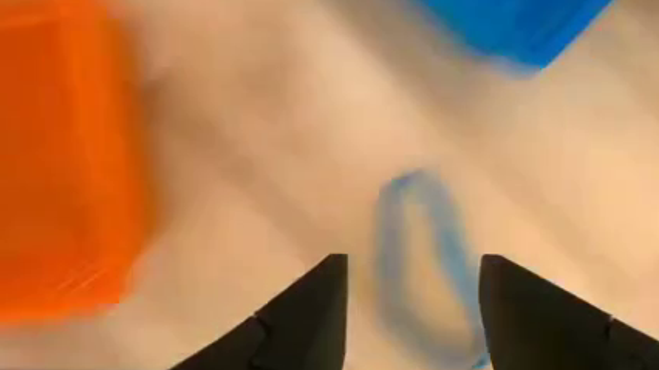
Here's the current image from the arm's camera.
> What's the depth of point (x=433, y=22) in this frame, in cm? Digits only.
18.6
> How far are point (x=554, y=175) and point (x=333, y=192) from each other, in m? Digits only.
0.083
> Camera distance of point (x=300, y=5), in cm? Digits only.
18.8
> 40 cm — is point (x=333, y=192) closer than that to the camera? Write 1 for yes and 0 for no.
1
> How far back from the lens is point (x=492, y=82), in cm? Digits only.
18.5
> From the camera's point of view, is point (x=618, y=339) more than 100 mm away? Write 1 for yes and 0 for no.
0
